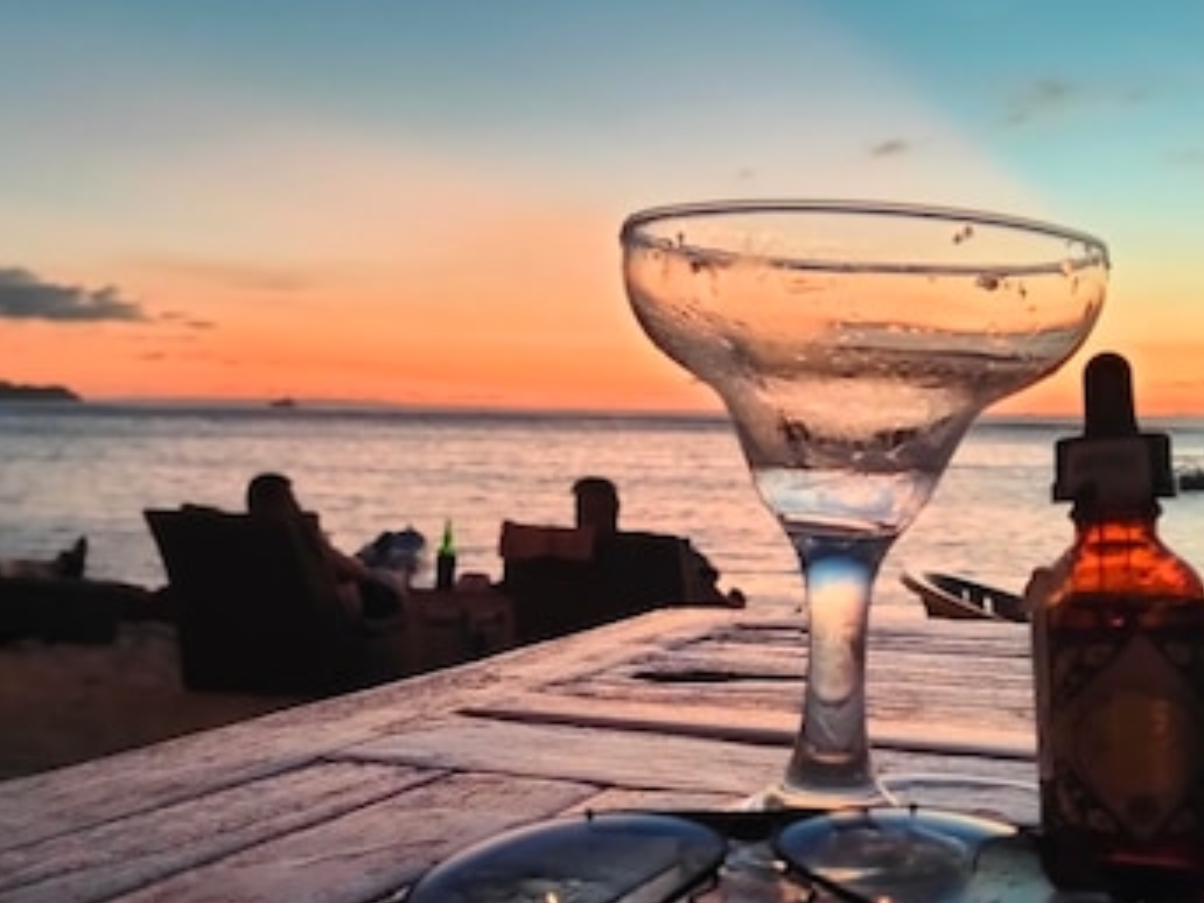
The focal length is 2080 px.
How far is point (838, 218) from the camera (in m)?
0.413
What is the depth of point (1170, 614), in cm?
39.7
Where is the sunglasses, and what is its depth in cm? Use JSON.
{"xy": [687, 855], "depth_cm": 38.8}
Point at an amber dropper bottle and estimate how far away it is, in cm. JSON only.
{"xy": [1121, 670], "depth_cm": 39.6}
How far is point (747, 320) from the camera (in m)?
0.396
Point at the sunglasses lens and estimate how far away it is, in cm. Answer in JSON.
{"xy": [953, 880], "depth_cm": 37.6}
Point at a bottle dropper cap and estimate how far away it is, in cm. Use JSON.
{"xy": [1111, 442], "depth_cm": 40.0}
